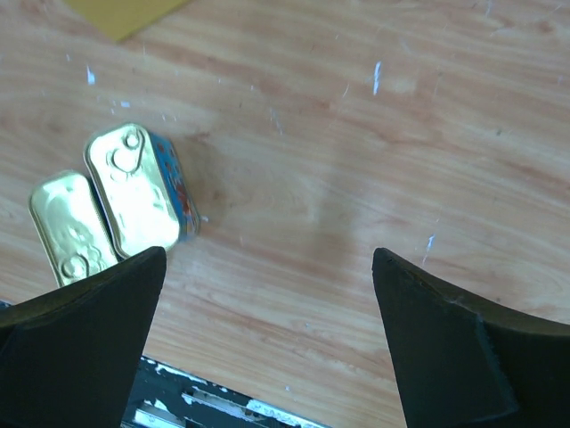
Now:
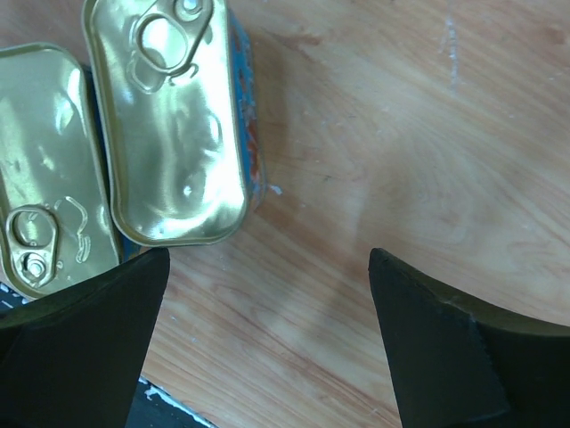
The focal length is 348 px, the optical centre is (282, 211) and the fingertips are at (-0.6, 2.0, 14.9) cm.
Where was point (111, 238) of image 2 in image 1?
[117, 262]
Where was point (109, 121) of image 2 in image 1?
[104, 201]
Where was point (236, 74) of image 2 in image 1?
[162, 165]
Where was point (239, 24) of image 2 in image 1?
[162, 138]
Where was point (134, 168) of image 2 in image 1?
[121, 222]
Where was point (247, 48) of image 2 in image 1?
[169, 148]
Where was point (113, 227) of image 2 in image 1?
[117, 256]
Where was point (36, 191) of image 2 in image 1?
[72, 246]
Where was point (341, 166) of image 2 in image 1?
[237, 196]
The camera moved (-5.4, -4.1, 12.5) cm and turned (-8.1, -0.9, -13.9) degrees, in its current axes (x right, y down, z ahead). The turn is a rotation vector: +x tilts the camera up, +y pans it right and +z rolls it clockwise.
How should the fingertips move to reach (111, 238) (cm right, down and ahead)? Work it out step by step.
In image 1: (117, 262)
Lens distortion: small
Corrected for the turn = (117, 262) rotated by (8.1, 0.9, 13.9) degrees = (123, 173)
Parallax in y = 173 - 238 = -65 px
Pixels from centre = 173 - 211 = -38 px
Depth = (focal length * move down - pixels from centre * move ahead) / parallax = (348 * (-4.1) - (-38) * 12.5) / (-65) = (-1426.8 - (-475)) / (-65) = -951.8 / (-65) = 14.6 cm
Right of the camera = (x - centre x) * depth / focal length = (111 - 282) * 14.6 / 348 = -7.2 cm
Down from the camera = (y - centre y) * depth / focal length = (238 - 211) * 14.6 / 348 = 1.1 cm
Offset = (right, down, depth) - fingertips = (-7.2, 1.1, 14.6) - (-0.6, 2.0, 14.9) = (-6.6, -0.9, -0.3) cm
Is that point where the fingertips would close? no
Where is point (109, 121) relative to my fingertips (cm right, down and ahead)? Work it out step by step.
In image 1: (104, 201)
Lens distortion: small, but the point shifts too little to triangulate reliably
Depth: about 13.1 cm
Right of the camera = (x - centre x) * depth / focal length = (109 - 282) * 13.1 / 348 = -6.5 cm
Down from the camera = (y - centre y) * depth / focal length = (121 - 211) * 13.1 / 348 = -3.4 cm
Offset = (right, down, depth) - fingertips = (-6.5, -3.4, 13.1) - (-0.6, 2.0, 14.9) = (-5.9, -5.4, -1.8) cm
Is that point where the fingertips would close? no
